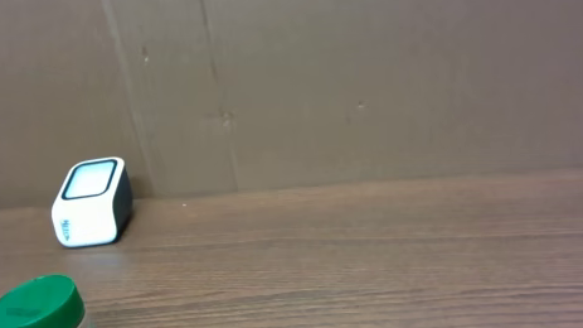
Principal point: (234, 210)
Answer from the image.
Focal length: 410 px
[request] Provide the 3D position vector of the jar in the camera's frame, axes x forward, y left, z up, in metres.
[reply] (0.299, 0.144, -0.077)
[request] Tell me the coordinates of the white box-shaped scanner in the camera's frame of reference, where the axes are x forward, y left, z up, in metres.
[reply] (0.549, 0.192, -0.001)
